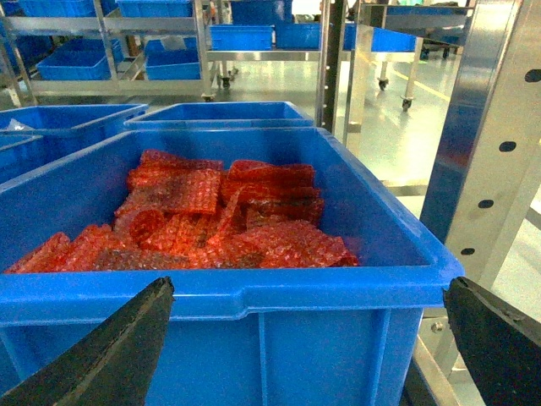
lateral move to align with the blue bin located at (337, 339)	0.025 metres to the right.
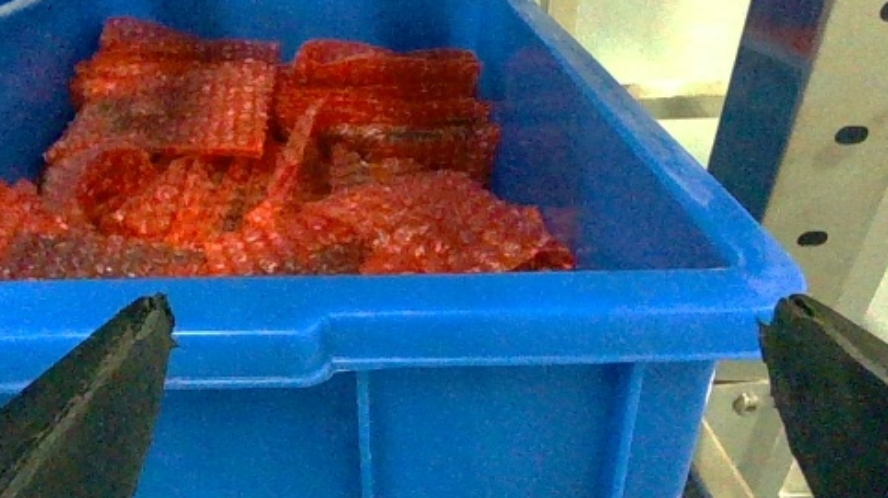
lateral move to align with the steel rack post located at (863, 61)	0.154 metres to the right.
